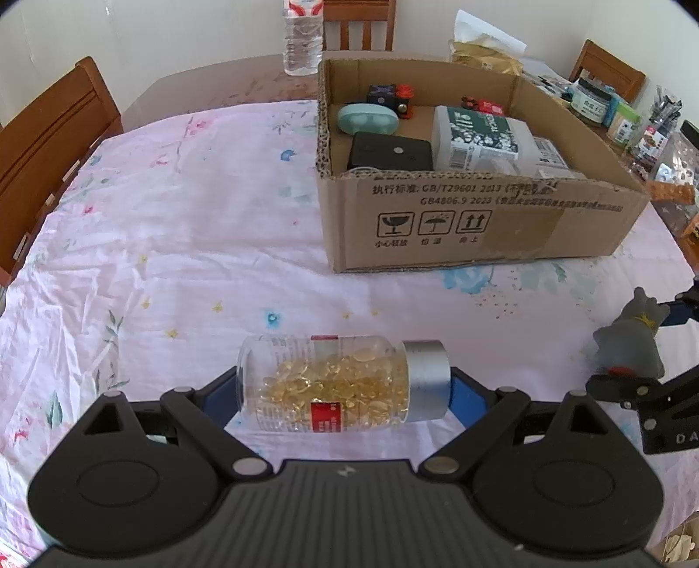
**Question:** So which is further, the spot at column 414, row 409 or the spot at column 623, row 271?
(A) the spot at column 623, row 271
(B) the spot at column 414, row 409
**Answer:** A

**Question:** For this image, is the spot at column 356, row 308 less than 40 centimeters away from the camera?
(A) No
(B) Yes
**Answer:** B

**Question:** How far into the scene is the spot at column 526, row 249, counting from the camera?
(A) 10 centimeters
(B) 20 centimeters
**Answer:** B

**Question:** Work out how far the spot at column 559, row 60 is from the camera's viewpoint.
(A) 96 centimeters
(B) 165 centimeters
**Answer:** A

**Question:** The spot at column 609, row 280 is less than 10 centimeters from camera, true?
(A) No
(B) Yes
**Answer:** A

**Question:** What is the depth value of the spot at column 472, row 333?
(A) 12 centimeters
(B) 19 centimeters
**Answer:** B

